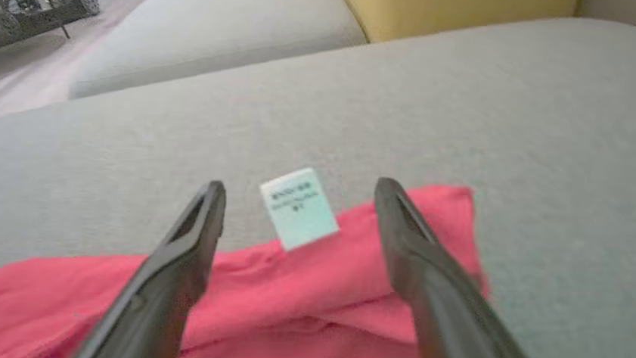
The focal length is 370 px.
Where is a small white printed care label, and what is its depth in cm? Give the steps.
Pixel: (302, 214)
Edge pixels: (285, 175), (312, 241)
Apparent size = sqrt((312 - 285)^2 + (241 - 175)^2) = 71 px
True size ≈ 3.1 cm
Distance from the camera = focal length * true size / apparent size = 370 * 3.1 / 71 = 16.2 cm
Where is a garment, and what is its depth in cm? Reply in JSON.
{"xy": [298, 326], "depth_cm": 16.0}
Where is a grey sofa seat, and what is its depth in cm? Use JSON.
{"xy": [604, 131], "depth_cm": 24.9}
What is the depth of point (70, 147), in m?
0.35
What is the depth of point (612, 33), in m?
0.39
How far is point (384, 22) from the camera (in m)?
0.61
